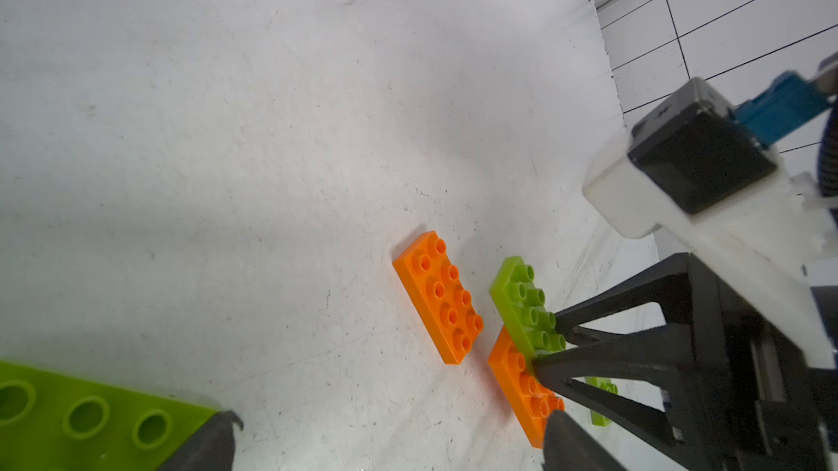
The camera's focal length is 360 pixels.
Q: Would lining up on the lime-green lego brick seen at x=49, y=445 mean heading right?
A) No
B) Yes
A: A
